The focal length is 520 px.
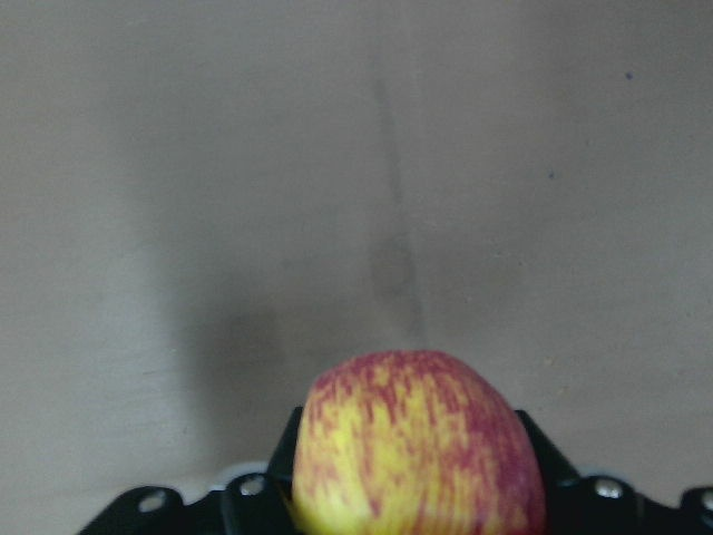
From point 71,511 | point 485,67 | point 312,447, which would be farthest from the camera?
point 71,511

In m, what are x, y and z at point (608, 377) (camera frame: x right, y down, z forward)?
(0.089, 0.040, 0.184)

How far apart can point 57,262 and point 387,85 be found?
0.423 ft

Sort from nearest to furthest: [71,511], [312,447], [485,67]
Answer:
1. [312,447]
2. [485,67]
3. [71,511]

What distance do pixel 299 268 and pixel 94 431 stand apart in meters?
0.098

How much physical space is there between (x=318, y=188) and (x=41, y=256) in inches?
3.92

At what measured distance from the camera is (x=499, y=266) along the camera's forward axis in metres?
0.179

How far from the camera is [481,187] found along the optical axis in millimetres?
175

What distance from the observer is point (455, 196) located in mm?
175

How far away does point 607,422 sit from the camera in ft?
0.614

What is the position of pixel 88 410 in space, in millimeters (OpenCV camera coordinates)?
(-99, 53, 187)

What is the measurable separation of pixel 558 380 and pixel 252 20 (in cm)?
16.2

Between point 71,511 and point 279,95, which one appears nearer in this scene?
point 279,95

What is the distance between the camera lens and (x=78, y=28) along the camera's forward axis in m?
0.168

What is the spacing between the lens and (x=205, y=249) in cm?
17.8

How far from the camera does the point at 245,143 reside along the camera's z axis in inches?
6.81

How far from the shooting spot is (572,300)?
0.180 meters

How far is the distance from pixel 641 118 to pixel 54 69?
7.70 inches

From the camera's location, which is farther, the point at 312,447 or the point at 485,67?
the point at 485,67

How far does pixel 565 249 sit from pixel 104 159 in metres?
0.160

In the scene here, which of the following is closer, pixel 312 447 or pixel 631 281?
pixel 312 447

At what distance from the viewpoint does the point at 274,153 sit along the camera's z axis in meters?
0.173

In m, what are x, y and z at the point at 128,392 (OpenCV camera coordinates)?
(-0.084, 0.046, 0.186)
